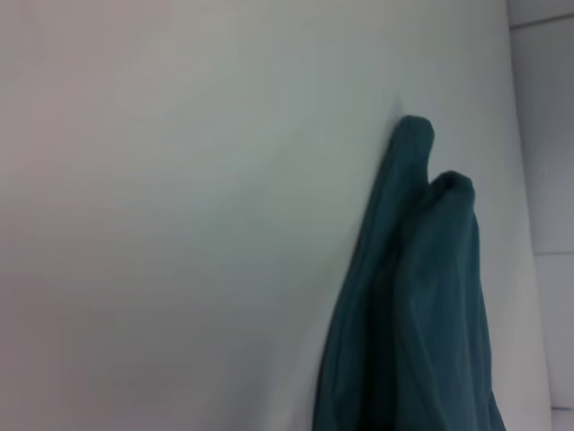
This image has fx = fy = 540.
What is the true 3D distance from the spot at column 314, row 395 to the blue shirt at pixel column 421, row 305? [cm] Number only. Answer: 6
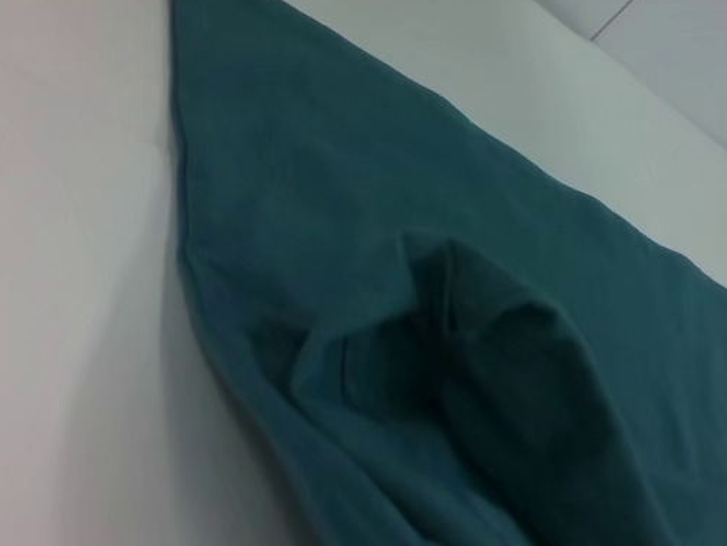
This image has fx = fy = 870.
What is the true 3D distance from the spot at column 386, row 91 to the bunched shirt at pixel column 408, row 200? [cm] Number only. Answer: 9
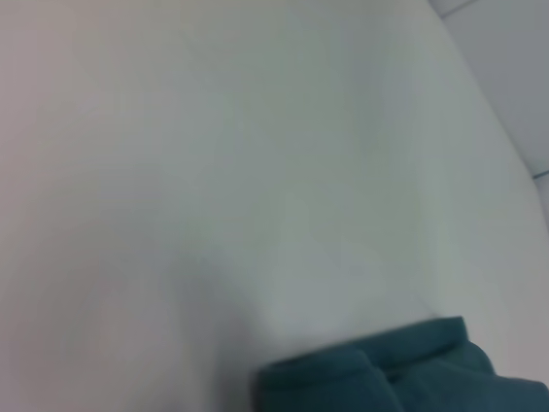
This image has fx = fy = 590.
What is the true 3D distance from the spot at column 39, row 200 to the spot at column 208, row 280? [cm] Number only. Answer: 8
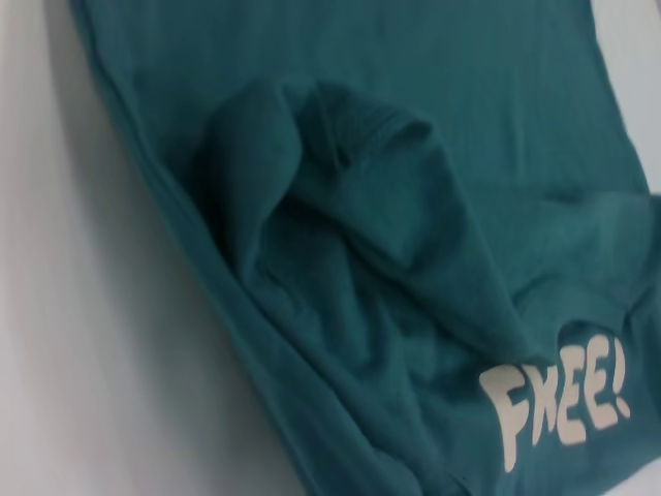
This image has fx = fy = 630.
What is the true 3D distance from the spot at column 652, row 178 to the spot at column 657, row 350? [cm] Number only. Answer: 22
